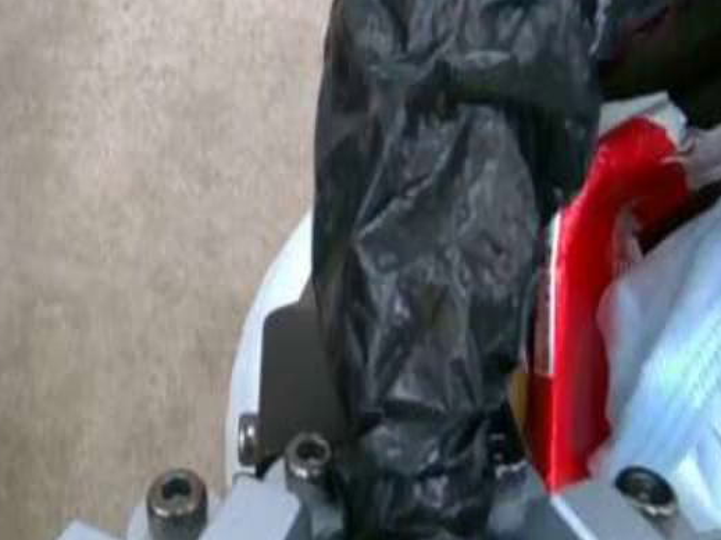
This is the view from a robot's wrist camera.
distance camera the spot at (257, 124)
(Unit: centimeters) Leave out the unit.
58.0
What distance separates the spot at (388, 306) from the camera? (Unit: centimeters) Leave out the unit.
9.6
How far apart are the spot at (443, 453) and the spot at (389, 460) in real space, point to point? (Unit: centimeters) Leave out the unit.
0.8
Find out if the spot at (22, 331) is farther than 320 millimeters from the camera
Yes.
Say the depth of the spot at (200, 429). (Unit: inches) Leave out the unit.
19.5
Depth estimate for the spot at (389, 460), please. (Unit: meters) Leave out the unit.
0.094
